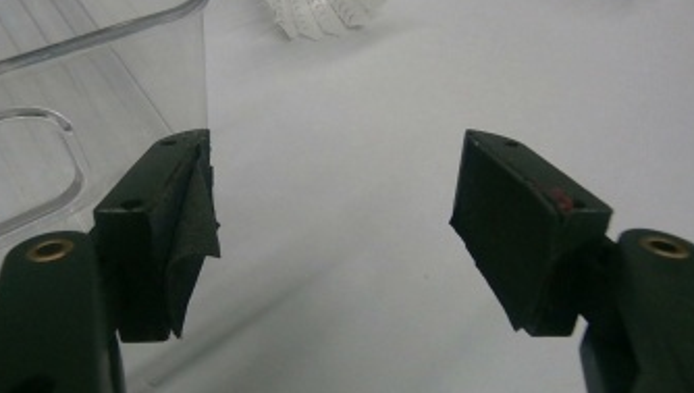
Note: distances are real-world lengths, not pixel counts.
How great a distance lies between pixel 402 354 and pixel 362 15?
0.504 feet

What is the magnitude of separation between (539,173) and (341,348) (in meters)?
0.080

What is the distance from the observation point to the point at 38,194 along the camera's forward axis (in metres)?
0.138

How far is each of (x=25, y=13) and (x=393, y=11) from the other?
16.3 cm

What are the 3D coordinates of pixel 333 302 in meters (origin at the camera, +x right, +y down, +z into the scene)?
(-0.005, 0.034, 0.144)

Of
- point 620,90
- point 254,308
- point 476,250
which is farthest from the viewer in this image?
point 620,90

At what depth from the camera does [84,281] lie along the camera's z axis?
64mm

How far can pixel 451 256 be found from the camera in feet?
0.531

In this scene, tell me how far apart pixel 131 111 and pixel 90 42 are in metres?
0.040

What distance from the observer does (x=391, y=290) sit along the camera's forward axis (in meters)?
0.151

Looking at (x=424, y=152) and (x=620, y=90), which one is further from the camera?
(x=620, y=90)

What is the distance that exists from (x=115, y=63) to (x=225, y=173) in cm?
6.7

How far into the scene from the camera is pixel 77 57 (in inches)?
6.67

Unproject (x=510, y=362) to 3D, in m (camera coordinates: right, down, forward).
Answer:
(0.051, 0.053, 0.147)

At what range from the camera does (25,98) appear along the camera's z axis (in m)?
0.155

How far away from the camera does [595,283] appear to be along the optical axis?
0.081 m

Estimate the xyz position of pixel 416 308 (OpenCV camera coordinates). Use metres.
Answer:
(0.022, 0.037, 0.149)

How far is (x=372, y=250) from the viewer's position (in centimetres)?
15.6

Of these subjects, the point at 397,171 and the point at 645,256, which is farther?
the point at 397,171

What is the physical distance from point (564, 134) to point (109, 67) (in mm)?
192

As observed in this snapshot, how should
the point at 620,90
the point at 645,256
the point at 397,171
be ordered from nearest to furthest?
the point at 645,256 < the point at 397,171 < the point at 620,90

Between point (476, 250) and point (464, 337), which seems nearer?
point (476, 250)

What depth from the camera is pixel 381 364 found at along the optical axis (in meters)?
0.138
